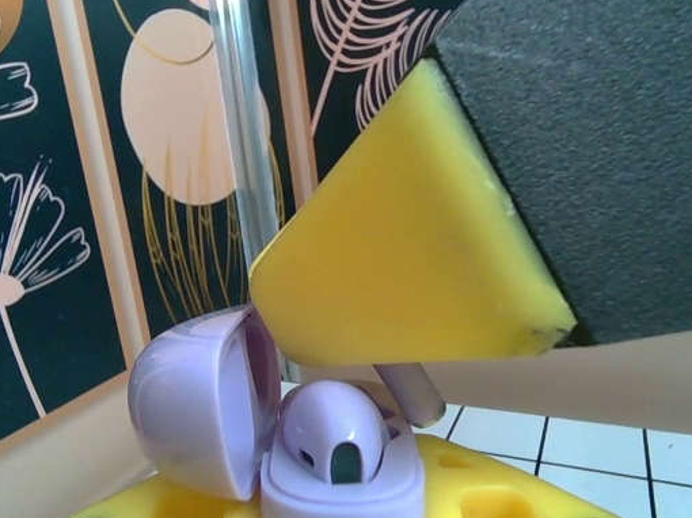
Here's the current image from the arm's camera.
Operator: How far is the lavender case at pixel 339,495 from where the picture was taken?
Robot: 6.0 centimeters.
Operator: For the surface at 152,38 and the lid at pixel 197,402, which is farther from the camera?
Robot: The surface at 152,38.
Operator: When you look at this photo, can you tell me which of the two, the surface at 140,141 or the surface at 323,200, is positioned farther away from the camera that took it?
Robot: The surface at 140,141.
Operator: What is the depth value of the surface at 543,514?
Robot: 6.5 centimeters.
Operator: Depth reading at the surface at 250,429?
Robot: 7.0 centimeters.
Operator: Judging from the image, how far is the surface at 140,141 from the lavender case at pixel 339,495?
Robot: 64.2 centimeters.
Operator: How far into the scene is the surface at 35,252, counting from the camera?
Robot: 51.3 centimeters.
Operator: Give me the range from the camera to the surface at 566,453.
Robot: 56.0 centimeters.
